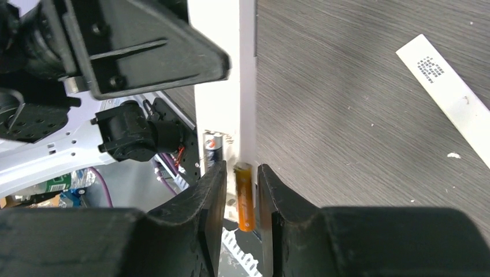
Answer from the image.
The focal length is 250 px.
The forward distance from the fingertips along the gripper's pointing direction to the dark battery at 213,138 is 1.0cm.
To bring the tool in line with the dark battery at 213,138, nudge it left.
